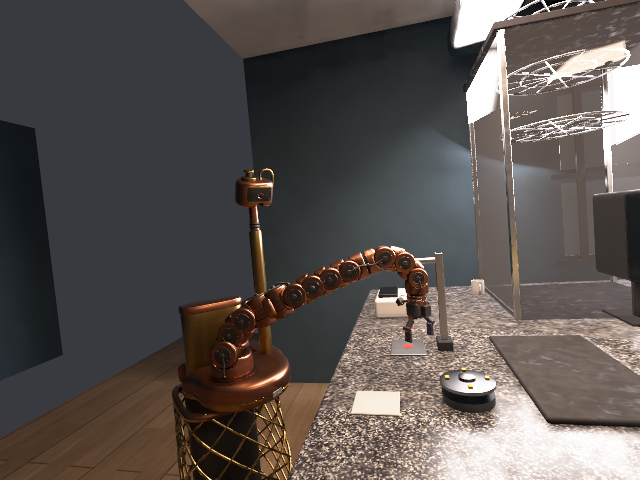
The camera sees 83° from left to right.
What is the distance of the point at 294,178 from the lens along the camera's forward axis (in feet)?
10.55

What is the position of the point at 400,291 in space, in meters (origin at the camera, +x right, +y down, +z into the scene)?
(0.485, 0.310, 2.163)

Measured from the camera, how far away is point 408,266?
1.22m

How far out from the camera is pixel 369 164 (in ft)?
10.04

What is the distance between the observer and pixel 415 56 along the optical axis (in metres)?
2.92

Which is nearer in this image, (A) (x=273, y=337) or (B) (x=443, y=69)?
(B) (x=443, y=69)

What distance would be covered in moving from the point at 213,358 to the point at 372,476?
0.70m

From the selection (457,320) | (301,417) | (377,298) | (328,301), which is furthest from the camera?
(328,301)

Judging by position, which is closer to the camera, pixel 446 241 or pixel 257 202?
pixel 257 202

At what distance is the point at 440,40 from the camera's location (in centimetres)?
286.8

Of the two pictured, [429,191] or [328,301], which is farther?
[328,301]

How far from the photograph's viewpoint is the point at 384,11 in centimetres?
269.5

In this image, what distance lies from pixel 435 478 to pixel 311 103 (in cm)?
293.4

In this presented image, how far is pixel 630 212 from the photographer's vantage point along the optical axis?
160.4cm

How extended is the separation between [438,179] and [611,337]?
5.729 feet

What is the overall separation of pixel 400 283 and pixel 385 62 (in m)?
1.85

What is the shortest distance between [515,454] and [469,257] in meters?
2.27

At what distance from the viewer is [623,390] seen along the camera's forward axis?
1.02 metres

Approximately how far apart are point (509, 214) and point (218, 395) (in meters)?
1.52

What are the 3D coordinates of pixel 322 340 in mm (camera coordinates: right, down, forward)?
(23, 912, 3258)

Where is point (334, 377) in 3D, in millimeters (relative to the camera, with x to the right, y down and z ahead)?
(53, 500, 1306)

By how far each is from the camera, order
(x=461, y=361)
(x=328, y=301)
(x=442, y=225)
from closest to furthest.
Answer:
(x=461, y=361), (x=442, y=225), (x=328, y=301)

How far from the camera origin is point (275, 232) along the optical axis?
329.0cm
